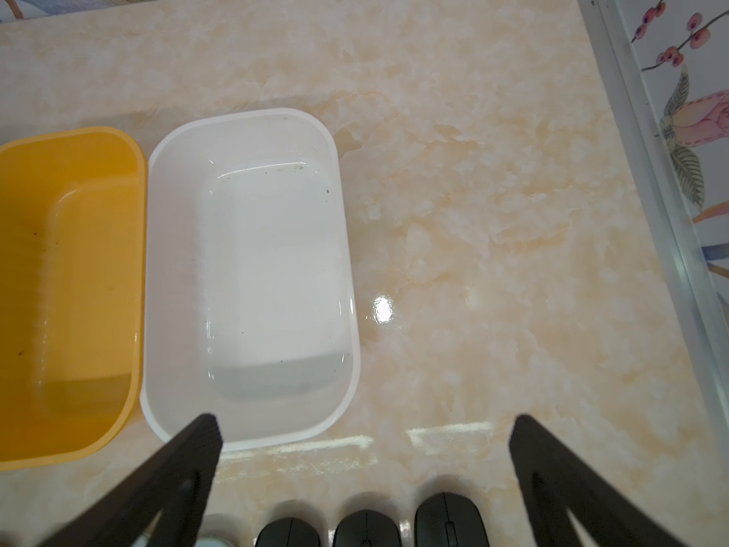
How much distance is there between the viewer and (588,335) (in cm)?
28.1

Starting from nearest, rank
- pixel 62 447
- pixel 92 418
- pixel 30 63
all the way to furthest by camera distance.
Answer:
pixel 62 447
pixel 92 418
pixel 30 63

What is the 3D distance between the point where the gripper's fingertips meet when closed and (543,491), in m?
0.049

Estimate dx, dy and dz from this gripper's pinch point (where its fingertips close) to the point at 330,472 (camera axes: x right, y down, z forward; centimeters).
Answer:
(-3.1, 11.3, 17.4)

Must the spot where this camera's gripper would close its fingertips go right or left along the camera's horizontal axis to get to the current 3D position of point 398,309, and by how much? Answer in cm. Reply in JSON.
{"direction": "right", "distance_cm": 3.1}

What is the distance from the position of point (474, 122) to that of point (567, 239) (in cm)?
14.6

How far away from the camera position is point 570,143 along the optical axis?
31.3cm

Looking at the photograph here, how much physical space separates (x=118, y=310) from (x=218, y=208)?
130 millimetres

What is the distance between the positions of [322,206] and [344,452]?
0.214m

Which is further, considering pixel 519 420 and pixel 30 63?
pixel 30 63

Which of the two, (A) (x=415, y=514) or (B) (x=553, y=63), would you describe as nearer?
(A) (x=415, y=514)

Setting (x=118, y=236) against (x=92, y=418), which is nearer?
(x=92, y=418)

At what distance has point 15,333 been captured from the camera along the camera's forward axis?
0.280 m

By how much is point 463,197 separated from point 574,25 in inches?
9.30

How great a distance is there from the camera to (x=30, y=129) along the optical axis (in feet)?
1.117

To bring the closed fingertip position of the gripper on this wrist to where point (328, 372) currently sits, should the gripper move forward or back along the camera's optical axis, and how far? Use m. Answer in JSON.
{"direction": "forward", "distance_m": 0.185}

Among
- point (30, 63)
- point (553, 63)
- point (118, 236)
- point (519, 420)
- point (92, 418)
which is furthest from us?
point (30, 63)

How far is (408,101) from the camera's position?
0.328m

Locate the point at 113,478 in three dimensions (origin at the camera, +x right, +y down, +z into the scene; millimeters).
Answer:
(-222, 169, 277)

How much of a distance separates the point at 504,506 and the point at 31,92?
25.06 inches

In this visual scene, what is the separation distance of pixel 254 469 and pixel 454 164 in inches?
12.94

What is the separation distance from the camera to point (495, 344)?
28.3cm

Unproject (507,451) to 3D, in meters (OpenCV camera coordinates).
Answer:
(0.123, 0.143, 0.268)

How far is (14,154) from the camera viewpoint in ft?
0.876

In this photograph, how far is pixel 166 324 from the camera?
9.99 inches

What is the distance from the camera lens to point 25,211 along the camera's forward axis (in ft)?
0.966

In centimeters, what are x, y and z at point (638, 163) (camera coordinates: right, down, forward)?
(29.0, -10.8, 31.8)
